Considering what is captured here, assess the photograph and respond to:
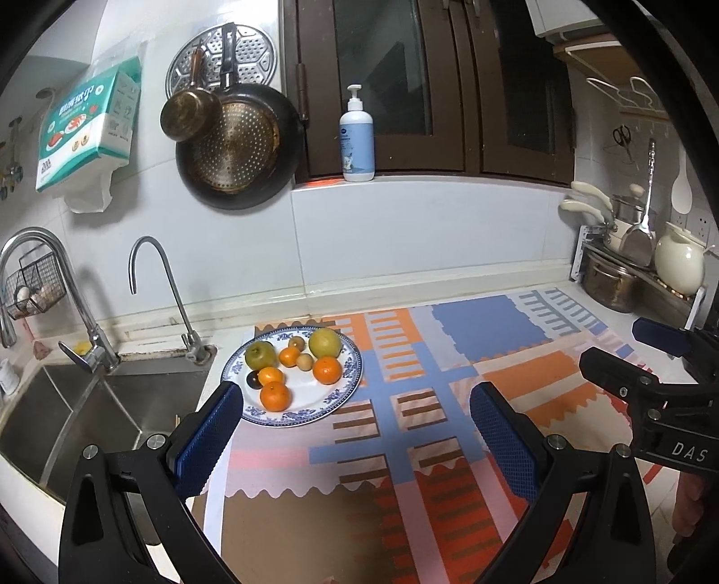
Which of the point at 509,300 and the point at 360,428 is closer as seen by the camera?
the point at 360,428

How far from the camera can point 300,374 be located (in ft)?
1.30

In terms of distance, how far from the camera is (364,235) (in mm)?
501

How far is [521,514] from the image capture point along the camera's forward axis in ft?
0.59

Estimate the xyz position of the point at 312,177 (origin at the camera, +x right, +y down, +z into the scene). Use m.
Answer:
(-0.084, -0.250, 0.497)

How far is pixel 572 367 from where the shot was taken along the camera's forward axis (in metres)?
0.34

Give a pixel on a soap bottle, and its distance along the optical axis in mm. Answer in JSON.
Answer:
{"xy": [357, 135], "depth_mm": 412}

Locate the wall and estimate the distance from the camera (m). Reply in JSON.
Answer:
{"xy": [232, 243], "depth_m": 0.467}

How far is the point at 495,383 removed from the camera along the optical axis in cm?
35.0

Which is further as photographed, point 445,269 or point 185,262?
point 445,269

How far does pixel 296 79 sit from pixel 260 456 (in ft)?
2.00

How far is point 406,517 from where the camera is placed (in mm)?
207

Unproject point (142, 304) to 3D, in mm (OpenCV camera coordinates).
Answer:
(-482, -1, 488)

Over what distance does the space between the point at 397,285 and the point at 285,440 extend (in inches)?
14.33

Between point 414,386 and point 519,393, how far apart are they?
0.15 metres

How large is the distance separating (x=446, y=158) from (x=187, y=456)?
621mm

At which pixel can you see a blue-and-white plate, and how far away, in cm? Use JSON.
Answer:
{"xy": [342, 395], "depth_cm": 34.5}

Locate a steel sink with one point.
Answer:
(81, 404)

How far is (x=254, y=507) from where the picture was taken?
21.8cm

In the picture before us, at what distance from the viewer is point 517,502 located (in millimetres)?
193

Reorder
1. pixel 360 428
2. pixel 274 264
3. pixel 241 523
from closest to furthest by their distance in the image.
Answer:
1. pixel 241 523
2. pixel 360 428
3. pixel 274 264
